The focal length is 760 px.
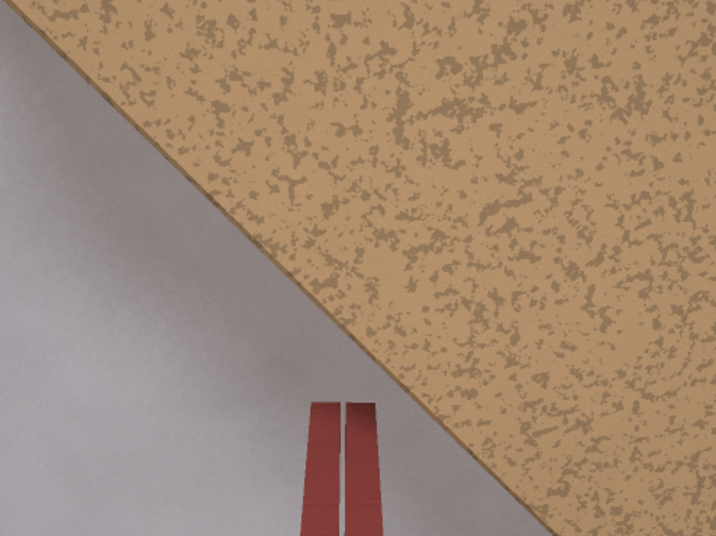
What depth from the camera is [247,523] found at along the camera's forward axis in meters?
0.20

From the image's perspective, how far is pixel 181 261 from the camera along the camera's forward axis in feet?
0.55

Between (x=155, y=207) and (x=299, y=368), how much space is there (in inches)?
1.98

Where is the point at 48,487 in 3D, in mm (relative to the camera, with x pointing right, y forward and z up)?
(-78, 188, -55)

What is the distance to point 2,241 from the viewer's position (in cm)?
16.3

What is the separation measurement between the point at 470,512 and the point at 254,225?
5.64 inches

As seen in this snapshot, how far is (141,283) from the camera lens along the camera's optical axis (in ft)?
0.55

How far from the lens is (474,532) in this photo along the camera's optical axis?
0.662 ft

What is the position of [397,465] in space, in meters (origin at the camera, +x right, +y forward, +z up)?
(0.010, 0.192, -0.050)

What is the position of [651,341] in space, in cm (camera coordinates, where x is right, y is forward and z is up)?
(3.4, 8.9, -0.8)

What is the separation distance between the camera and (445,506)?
19.8 centimetres

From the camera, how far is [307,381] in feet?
0.59

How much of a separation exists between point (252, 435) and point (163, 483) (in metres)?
0.03

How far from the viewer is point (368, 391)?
0.18 metres

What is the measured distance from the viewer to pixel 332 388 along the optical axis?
0.598 feet

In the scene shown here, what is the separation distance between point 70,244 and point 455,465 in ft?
0.35
